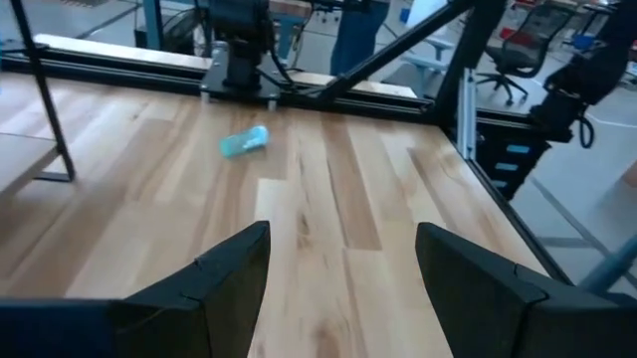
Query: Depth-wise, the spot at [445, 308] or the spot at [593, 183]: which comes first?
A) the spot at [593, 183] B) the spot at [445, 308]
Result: B
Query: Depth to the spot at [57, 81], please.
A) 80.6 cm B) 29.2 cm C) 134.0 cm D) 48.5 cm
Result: D
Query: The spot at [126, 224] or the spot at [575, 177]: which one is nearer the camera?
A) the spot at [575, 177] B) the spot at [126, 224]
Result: B
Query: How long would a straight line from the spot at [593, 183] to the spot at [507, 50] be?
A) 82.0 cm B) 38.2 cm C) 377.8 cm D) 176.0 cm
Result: D
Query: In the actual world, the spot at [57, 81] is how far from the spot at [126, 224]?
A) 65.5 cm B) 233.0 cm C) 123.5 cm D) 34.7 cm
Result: D
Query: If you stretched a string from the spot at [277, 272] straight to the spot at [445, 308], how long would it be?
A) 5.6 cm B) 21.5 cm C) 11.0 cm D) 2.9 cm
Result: B
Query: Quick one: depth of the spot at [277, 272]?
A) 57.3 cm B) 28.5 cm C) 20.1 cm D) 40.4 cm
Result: B
